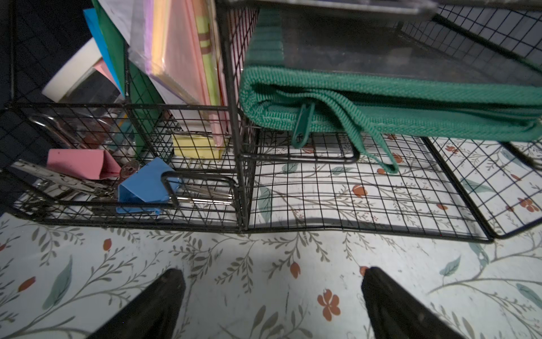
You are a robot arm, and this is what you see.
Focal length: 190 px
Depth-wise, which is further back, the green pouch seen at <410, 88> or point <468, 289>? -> Point <468, 289>
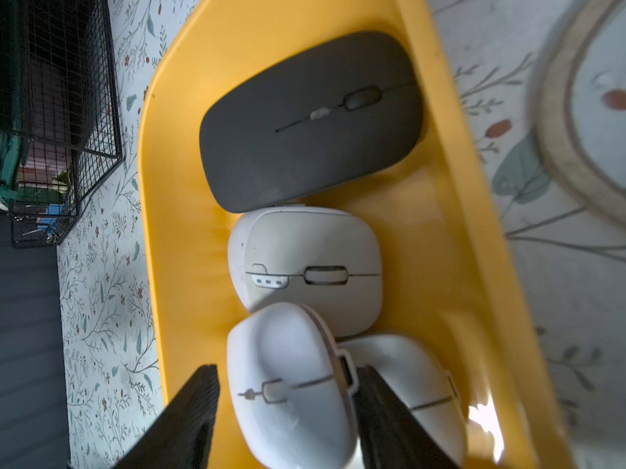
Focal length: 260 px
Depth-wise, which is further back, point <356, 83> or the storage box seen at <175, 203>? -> The storage box seen at <175, 203>
